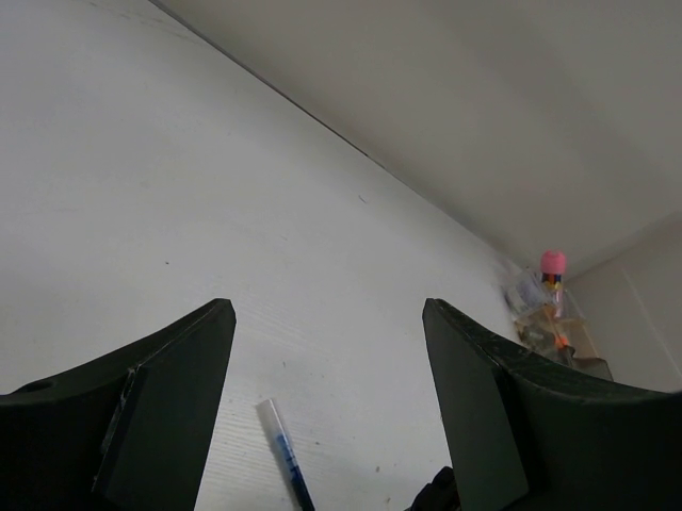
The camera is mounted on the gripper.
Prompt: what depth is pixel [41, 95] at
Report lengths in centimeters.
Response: ~35.2 cm

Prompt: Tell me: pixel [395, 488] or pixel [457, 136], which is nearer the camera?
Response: pixel [395, 488]

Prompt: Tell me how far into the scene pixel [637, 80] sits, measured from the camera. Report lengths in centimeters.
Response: ~61.0 cm

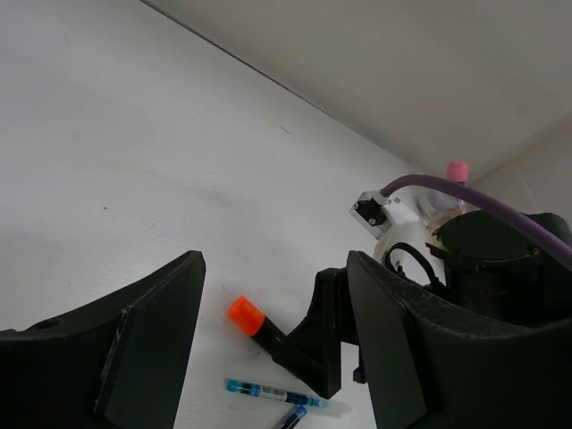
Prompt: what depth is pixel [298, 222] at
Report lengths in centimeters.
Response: ~47.6 cm

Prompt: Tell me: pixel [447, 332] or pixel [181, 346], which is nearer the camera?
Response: pixel [447, 332]

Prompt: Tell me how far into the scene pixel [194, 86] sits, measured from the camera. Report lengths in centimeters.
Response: ~48.6 cm

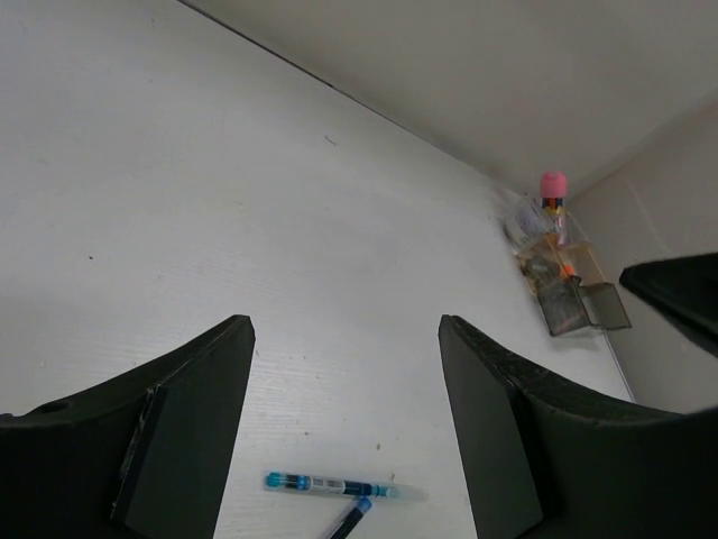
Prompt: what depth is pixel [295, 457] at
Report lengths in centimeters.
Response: ~31.9 cm

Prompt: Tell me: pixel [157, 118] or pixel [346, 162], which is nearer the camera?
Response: pixel [157, 118]

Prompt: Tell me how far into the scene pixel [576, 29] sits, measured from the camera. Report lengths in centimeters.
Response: ~61.1 cm

